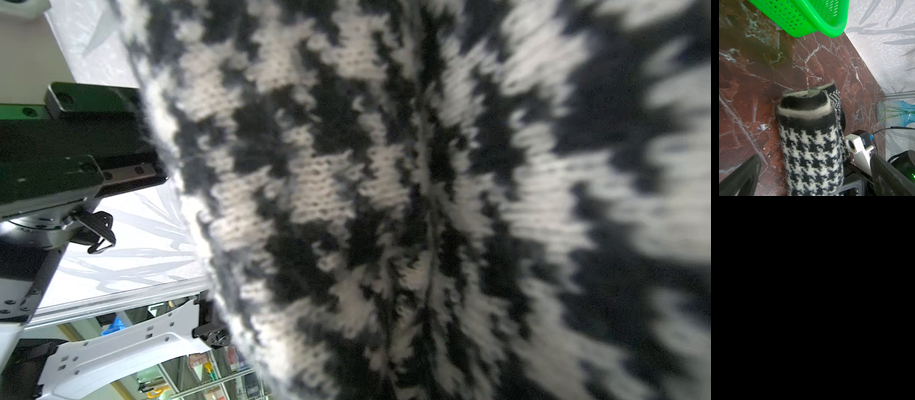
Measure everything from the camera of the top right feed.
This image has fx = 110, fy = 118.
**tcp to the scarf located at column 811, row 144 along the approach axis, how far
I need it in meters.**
approximately 0.048 m

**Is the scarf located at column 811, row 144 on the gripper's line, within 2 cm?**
no

